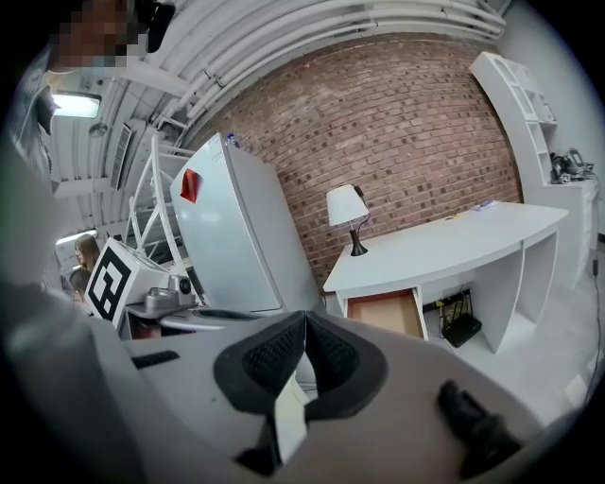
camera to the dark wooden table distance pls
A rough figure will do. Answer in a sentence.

I don't see the dark wooden table anywhere in the frame.

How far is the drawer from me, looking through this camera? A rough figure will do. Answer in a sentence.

Its depth is about 55 centimeters.

